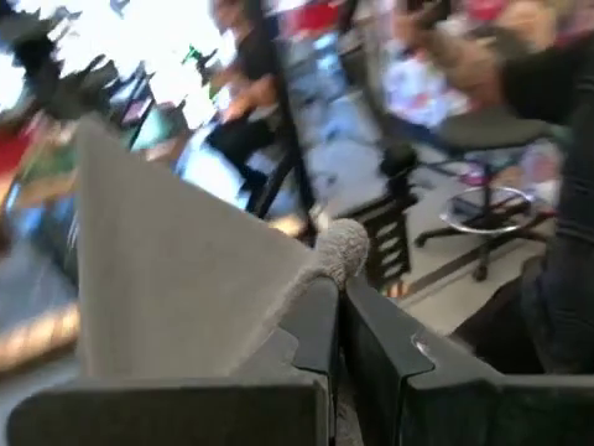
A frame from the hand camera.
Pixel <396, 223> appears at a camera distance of 104.4 centimeters.
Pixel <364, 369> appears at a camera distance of 8.0 centimeters.
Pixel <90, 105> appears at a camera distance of 52.4 centimeters.
